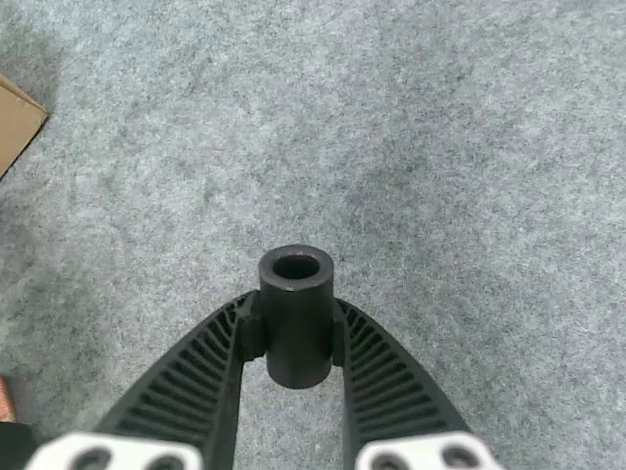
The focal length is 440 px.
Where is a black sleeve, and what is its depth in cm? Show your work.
Location: (294, 313)
Opposite edges: (280, 247), (296, 389)
Size in the image = sqrt((296 - 280)**2 + (389 - 247)**2) = 143 px
True size ~ 4.1 cm
Distance = focal length * true size / size in the image = 440 * 4.1 / 143 = 12.6 cm
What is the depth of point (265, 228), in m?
0.23
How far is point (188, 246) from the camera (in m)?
0.24
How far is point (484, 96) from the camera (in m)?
0.23
